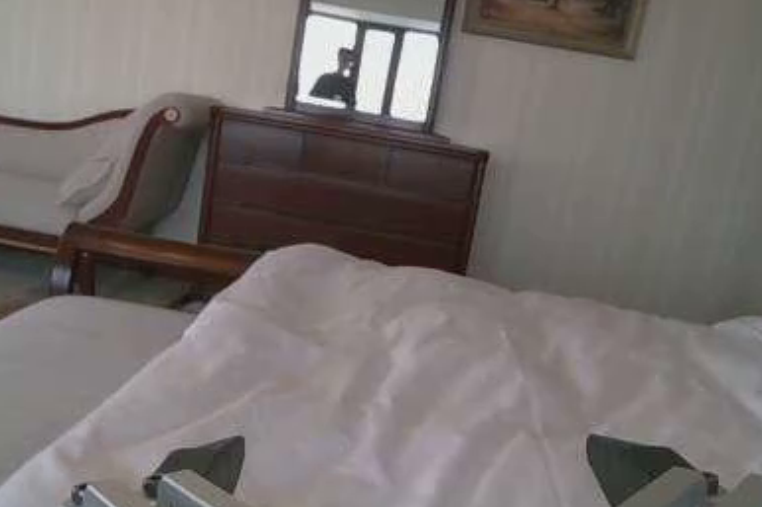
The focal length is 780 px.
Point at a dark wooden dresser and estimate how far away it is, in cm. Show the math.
Location: (391, 196)
Opposite edges: (206, 173), (476, 204)
Apparent size = √((476 − 206)² + (204 − 173)²) = 272 px
Actual size ≈ 112.2 cm
Distance = focal length × actual size ÷ apparent size = 780 × 112.2 ÷ 272 = 321.8 cm
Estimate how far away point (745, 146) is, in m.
3.55
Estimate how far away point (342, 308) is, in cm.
136.5
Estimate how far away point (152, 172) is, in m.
3.08
